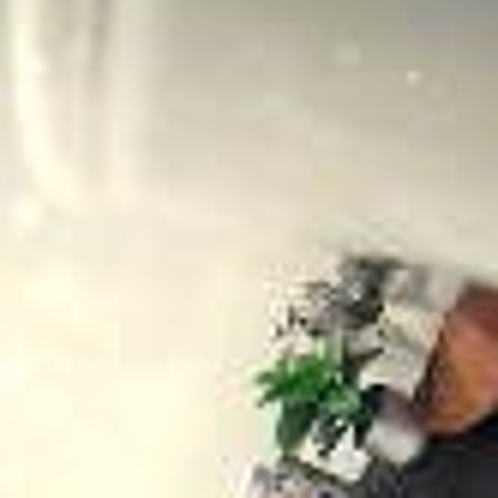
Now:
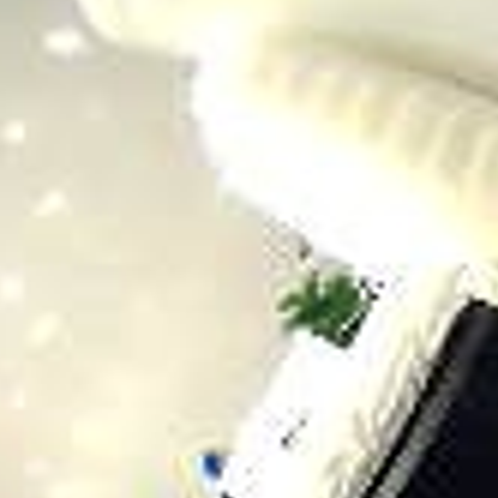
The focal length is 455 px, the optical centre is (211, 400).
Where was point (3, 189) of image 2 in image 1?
[11, 267]
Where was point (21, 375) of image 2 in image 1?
[12, 447]
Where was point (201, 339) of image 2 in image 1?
[187, 422]
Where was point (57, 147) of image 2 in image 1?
[64, 233]
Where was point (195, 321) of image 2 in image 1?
[182, 405]
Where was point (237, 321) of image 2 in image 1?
[222, 406]
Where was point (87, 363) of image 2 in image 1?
[76, 440]
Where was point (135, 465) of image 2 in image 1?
out of view
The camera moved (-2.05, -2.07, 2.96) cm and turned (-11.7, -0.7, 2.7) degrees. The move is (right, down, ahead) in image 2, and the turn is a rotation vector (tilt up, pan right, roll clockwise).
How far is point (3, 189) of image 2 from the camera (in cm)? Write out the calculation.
Match in image 1: (11, 267)
Lens distortion: too large to triangulate
Depth by eye ≈ 82.1 cm
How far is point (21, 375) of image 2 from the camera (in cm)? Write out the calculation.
Match in image 1: (12, 447)
Lens distortion: too large to triangulate
Depth by eye ≈ 113.4 cm
